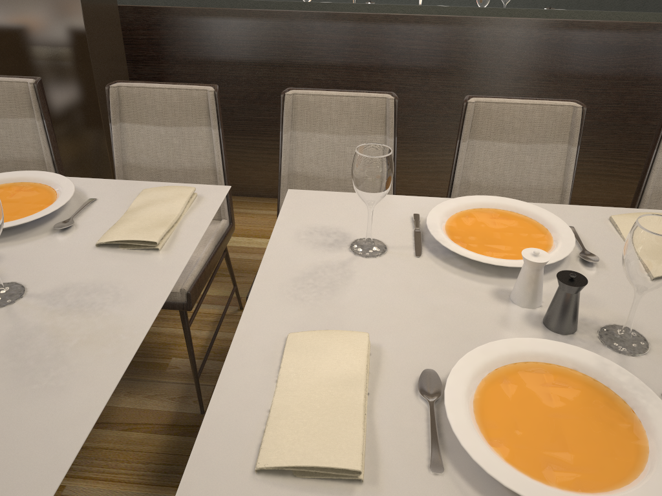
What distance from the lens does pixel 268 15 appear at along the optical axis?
268 centimetres

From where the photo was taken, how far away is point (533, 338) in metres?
0.95

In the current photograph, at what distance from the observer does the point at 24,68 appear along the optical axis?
2.31 meters

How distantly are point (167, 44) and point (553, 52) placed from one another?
6.02ft

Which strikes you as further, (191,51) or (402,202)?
(191,51)

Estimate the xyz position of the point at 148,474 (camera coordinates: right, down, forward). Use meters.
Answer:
(-0.52, 0.71, 1.62)

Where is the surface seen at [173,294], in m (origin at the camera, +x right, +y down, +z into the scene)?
(-0.43, 0.19, 1.58)

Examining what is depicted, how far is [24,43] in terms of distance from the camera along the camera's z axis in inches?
88.8

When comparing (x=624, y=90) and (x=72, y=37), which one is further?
(x=624, y=90)

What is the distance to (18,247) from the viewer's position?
1229 mm

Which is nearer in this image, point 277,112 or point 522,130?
point 522,130

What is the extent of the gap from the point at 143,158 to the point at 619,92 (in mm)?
2178

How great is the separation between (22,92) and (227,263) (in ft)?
2.88

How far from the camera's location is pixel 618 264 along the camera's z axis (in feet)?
3.97

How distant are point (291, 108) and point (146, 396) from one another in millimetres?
1048

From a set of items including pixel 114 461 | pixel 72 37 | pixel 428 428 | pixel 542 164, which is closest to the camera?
pixel 428 428

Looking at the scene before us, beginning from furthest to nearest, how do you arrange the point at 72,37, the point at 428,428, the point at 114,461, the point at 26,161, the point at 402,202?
the point at 72,37 > the point at 26,161 > the point at 114,461 > the point at 402,202 > the point at 428,428

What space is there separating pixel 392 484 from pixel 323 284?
17.9 inches

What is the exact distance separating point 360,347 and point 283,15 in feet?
6.96

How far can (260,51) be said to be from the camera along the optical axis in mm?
2770

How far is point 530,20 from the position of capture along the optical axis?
2.59m

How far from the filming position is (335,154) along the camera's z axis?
183 cm

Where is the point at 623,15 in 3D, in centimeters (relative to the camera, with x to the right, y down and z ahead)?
(137, -97, 268)
